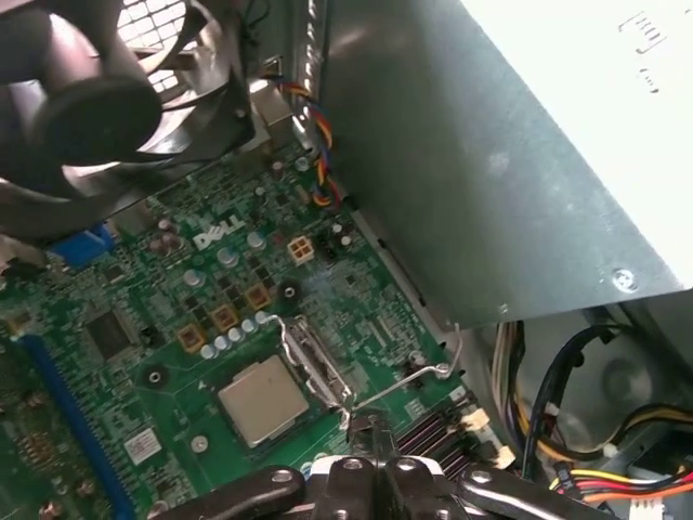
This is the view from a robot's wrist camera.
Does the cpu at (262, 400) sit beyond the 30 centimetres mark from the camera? No.
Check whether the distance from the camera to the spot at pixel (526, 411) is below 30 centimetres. Yes.
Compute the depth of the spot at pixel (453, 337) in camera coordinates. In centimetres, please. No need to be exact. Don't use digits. Twenty-three centimetres.
